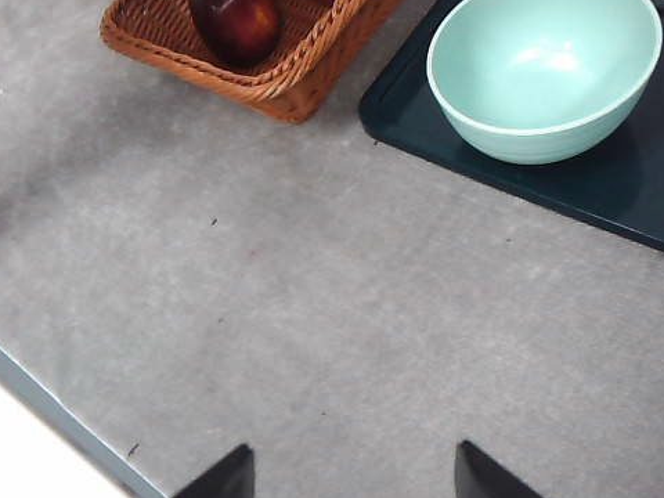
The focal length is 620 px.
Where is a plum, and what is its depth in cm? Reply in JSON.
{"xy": [234, 18], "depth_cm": 44.0}
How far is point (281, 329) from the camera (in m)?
0.374
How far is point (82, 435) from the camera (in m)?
0.384
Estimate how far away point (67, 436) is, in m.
0.387
